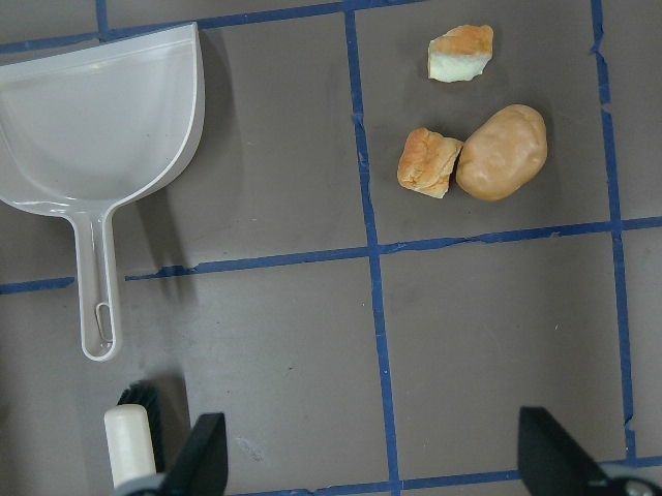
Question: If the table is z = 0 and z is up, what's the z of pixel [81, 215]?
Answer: 6.4 centimeters

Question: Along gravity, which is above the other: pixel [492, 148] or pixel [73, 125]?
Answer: pixel [492, 148]

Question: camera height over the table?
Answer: 47.3 centimeters

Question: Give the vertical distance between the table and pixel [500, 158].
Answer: 4.3 centimeters

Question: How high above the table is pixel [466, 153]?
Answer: 3.3 centimeters

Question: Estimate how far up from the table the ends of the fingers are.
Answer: 31.6 centimeters

